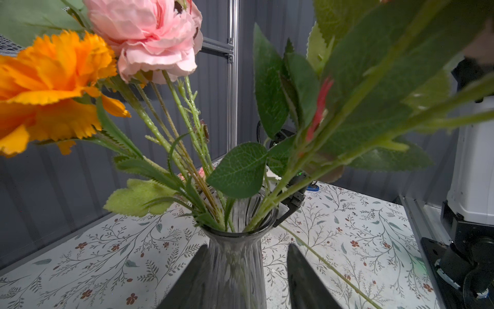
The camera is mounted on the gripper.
Prompt: To help someone find the green leaf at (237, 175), should I tell them to look right of the rose at (151, 31) in the image?
Response: yes

Prompt: Sliding a ruler held flat across the picture from its top edge downward, which of the green leaf or the rose at (151, 31) does the ruler reach first?
Response: the rose

Prompt: From the camera's view, which of left or right makes the statement 'the green leaf lies to the ___ of the rose at (151, 31)' true?
Response: right

